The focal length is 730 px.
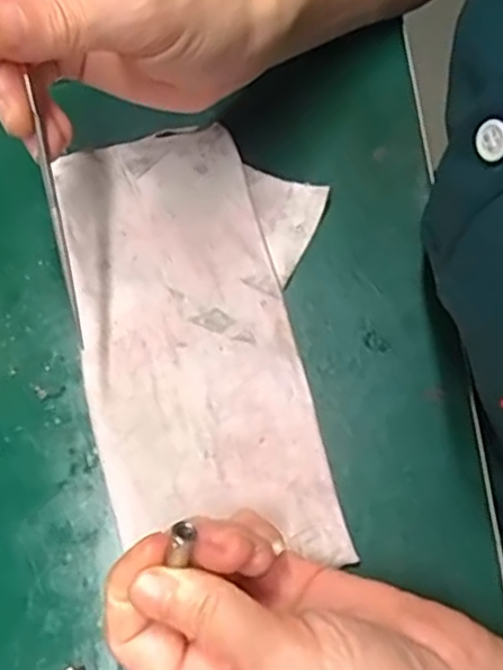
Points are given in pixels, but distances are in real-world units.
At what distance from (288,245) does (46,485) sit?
5.49 inches

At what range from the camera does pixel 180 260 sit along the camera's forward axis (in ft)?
1.01

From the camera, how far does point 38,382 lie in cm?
29.2

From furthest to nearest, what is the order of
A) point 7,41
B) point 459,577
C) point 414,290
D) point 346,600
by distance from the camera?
point 414,290 > point 459,577 > point 346,600 > point 7,41

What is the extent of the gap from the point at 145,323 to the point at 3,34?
0.13m

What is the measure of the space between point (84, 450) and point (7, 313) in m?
0.07

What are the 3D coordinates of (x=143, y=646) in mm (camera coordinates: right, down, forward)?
(-33, 95, 221)

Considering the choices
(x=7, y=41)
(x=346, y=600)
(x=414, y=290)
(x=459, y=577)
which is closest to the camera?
(x=7, y=41)

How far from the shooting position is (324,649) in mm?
196

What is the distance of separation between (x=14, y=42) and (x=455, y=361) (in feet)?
0.64

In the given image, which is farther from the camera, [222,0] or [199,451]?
[199,451]

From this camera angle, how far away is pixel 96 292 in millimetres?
302

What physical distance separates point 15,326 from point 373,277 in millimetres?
150

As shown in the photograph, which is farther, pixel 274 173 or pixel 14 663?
pixel 274 173

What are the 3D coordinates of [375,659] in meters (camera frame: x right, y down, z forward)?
(0.032, 0.085, 0.196)

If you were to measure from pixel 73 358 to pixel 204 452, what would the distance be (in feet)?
0.22

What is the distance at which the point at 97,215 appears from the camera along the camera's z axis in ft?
1.03

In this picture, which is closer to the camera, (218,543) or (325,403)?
(218,543)

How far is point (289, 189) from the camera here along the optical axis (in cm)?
32.1

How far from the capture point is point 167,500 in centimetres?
27.0

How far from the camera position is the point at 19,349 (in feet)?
0.97

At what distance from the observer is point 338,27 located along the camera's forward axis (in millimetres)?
321

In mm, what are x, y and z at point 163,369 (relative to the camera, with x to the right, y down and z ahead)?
(-35, 14, 290)
